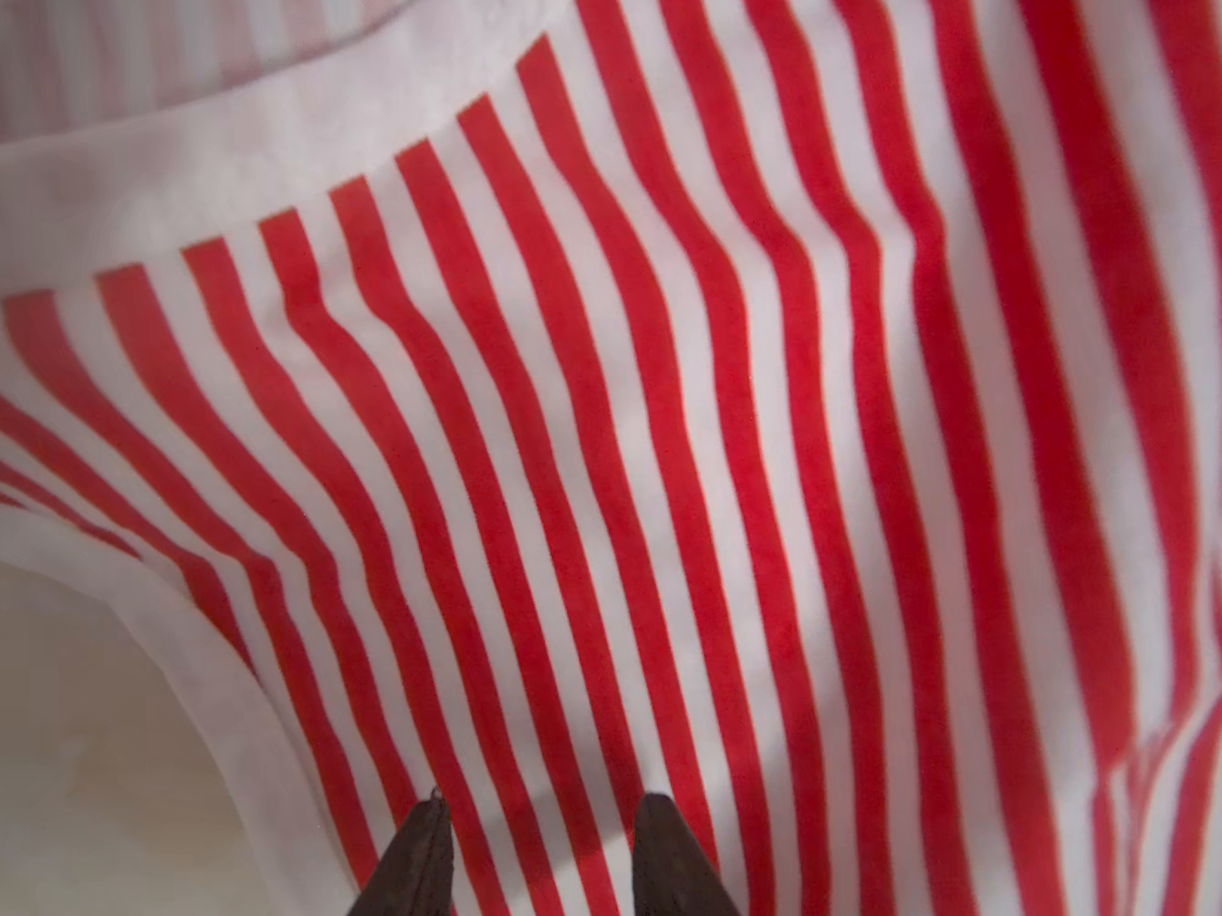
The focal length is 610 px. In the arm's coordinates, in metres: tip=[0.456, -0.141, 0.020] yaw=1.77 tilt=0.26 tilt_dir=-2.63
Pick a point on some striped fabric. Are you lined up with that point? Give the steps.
Striped fabric: pixel (790, 440)
Going straight down, the gripper lands at: (528, 819)
Error right in the image ≈ 0.036 m
Error up in the image ≈ 0.059 m
Image right, in the arm's axes = (cos(yaw), sin(yaw)) = (cos(1.77), sin(1.77)) = (-0.198, 0.980)
Image up, in the arm's axes = (-sin(yaw), cos(yaw)) = (-0.980, -0.198)
Move = error right * image right + error up * image up = 0.036 * (-0.198, 0.980) + 0.059 * (-0.980, -0.198) = (-0.065, 0.024) m
Goal = tip + move = (0.456, -0.141) + (-0.065, 0.024) = (0.391, -0.117) m
Length of the move = sqrt((-0.065)^2 + 0.024^2) = 0.069 m
Lined up (within 0.02 m)? 0.069 >= 0.02, so no
